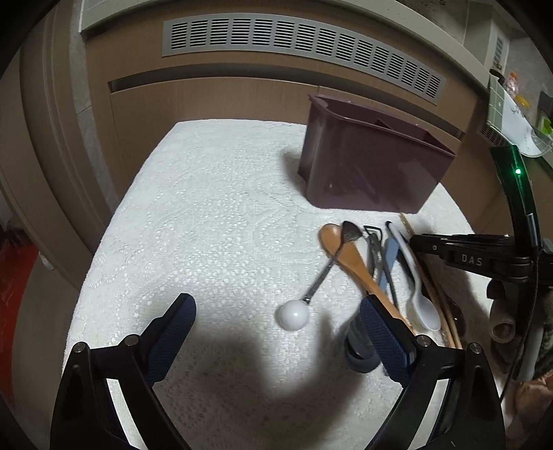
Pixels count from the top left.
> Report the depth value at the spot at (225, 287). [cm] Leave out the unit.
15.7
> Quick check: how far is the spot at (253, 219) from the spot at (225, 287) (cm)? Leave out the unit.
7.5
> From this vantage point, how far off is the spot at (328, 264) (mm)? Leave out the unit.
178
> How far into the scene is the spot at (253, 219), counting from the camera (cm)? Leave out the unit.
20.6
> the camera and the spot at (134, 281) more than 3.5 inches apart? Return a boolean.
true
